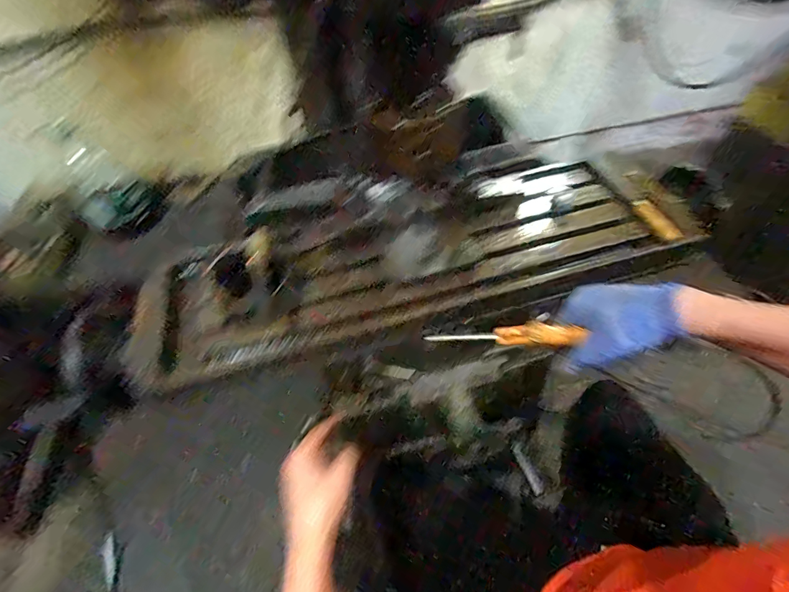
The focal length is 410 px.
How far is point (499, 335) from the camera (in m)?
0.42
